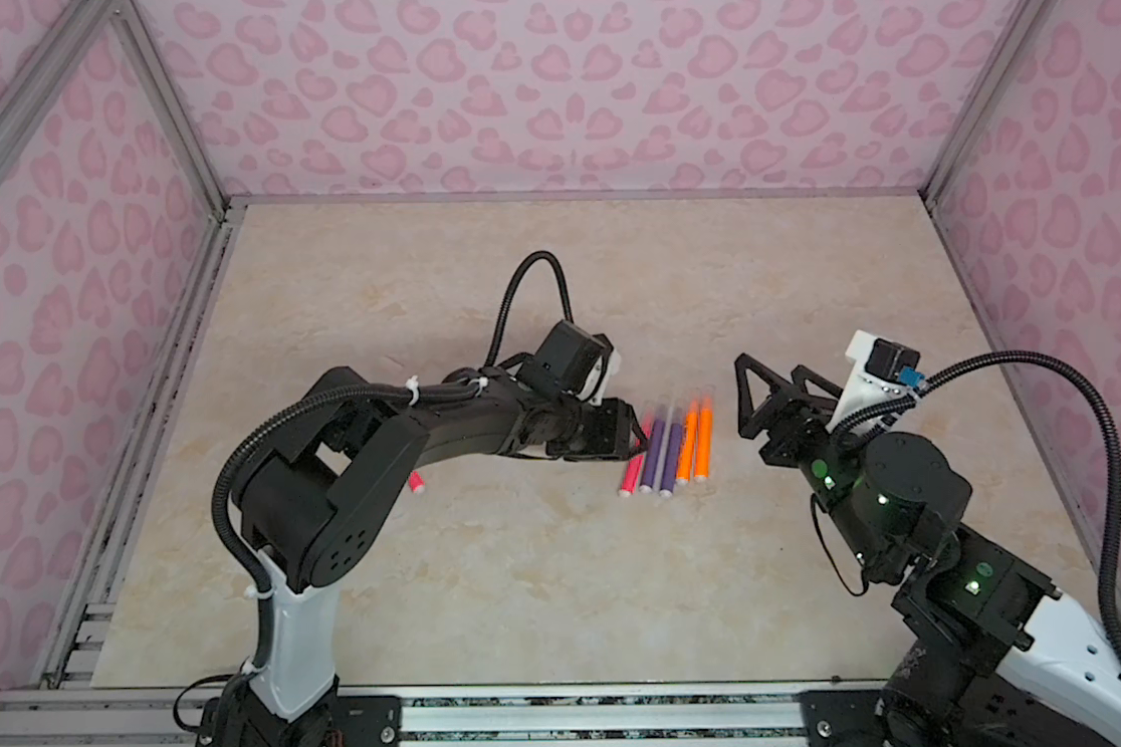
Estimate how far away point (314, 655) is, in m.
0.62
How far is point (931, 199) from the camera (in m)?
1.25
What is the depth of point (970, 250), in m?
1.19
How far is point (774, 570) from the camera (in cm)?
85.3
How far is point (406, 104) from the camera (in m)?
1.13
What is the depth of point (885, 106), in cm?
114.0
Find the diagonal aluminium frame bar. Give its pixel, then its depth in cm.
(80, 24), 87.1 cm
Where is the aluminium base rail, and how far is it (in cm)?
(433, 738), 76.0 cm
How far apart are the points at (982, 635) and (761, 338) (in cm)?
54.9
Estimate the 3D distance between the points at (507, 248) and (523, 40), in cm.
31.2
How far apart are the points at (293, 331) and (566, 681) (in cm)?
58.1
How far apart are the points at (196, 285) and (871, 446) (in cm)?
100.4
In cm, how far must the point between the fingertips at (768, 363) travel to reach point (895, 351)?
14.3
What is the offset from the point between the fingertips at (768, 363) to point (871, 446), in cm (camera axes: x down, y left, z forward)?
3.6, -1.9, -18.3
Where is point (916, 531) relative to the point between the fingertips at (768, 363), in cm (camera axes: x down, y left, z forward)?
9.6, -4.8, -19.2
